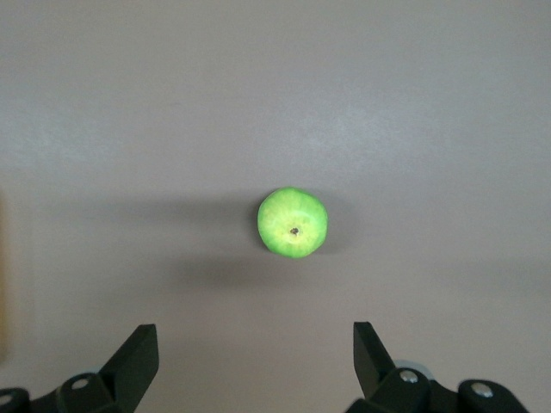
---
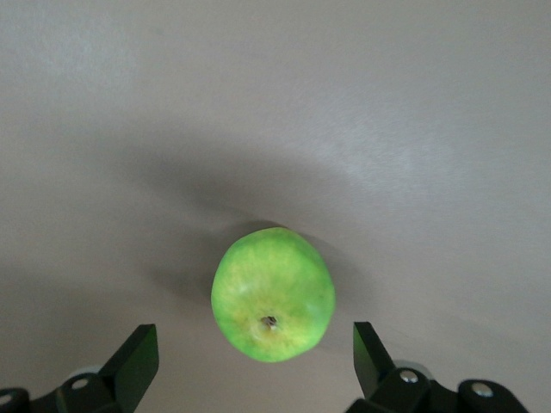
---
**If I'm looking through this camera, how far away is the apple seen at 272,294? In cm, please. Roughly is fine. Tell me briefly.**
Around 18 cm.

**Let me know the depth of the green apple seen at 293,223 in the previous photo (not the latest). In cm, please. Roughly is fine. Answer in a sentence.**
The green apple seen at 293,223 in the previous photo (not the latest) sits about 34 cm away.

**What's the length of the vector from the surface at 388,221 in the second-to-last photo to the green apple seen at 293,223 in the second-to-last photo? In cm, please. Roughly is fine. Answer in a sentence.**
That's roughly 13 cm.

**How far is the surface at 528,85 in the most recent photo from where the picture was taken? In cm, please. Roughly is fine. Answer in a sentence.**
It's about 22 cm away.

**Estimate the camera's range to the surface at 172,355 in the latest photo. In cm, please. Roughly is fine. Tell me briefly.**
About 26 cm from the camera.

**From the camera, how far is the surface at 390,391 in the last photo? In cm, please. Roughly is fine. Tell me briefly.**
About 10 cm.

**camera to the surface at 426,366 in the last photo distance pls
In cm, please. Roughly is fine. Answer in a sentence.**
It's 25 cm away.

